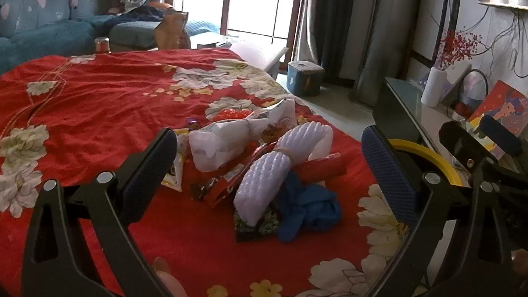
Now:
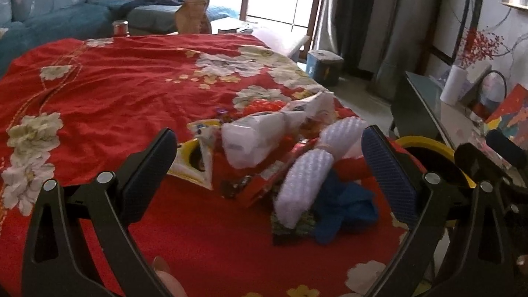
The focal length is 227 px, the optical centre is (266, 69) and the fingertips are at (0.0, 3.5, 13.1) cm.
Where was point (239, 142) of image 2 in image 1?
[202, 147]
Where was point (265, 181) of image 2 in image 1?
[228, 183]
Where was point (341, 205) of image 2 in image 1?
[301, 204]
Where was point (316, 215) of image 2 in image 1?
[278, 214]
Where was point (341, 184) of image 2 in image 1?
[302, 185]
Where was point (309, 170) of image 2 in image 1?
[262, 170]
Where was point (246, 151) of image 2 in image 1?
[208, 155]
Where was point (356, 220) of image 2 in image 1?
[317, 219]
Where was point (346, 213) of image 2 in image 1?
[306, 212]
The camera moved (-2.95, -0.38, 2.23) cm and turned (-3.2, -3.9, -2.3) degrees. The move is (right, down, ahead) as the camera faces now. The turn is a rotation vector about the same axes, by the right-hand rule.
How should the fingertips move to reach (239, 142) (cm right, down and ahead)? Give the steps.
Same point in image 1: (202, 147)
Lens distortion: too large to triangulate
Depth ~ 22.1 cm
Right of the camera ~ -2.7 cm
Down from the camera ~ 7.4 cm
Offset = (right, down, depth) - fingertips = (-2.7, 7.4, 22.1) - (0.0, 3.5, 13.1) = (-2.7, 3.9, 9.0) cm
Is that point where the fingertips would close? no
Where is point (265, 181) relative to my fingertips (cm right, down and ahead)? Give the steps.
Same point in image 1: (228, 183)
Lens distortion: too large to triangulate
Depth ~ 20.6 cm
Right of the camera ~ -0.1 cm
Down from the camera ~ 11.2 cm
Offset = (right, down, depth) - fingertips = (-0.1, 11.2, 20.6) - (0.0, 3.5, 13.1) = (-0.1, 7.7, 7.5) cm
Is that point where the fingertips would close? no
